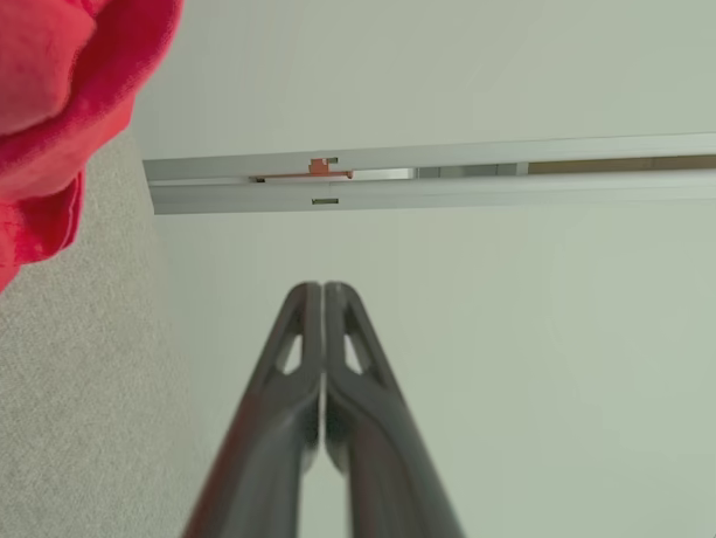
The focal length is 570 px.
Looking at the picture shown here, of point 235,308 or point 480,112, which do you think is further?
point 235,308

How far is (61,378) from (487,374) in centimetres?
73.7

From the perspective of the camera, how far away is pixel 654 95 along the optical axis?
70.2 centimetres

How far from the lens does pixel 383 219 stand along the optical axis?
2.519 ft

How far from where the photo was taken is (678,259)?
2.684ft

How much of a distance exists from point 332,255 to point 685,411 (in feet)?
2.10

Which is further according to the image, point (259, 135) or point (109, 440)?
point (259, 135)

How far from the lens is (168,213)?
749mm

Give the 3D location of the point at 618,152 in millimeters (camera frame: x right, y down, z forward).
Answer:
(321, -145, 737)

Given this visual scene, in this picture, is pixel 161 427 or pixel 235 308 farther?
pixel 235 308

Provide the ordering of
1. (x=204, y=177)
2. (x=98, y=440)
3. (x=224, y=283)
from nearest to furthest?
(x=98, y=440), (x=204, y=177), (x=224, y=283)

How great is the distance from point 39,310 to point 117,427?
4.30 inches

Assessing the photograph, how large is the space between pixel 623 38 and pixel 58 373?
67.5 centimetres

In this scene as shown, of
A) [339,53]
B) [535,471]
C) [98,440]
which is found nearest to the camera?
[98,440]

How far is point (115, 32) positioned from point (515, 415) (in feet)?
3.09

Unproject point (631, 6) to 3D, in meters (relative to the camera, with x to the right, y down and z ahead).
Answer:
(0.299, -0.289, 0.650)

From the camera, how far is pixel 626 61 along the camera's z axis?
0.68 metres

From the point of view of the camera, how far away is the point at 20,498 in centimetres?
22.7

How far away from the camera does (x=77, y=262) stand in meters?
0.28

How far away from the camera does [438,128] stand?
2.330 feet

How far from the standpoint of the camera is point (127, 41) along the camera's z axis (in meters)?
0.11

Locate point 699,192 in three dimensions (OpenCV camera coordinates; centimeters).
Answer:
(43.6, -9.9, 76.8)

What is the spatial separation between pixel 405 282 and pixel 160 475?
0.49 meters
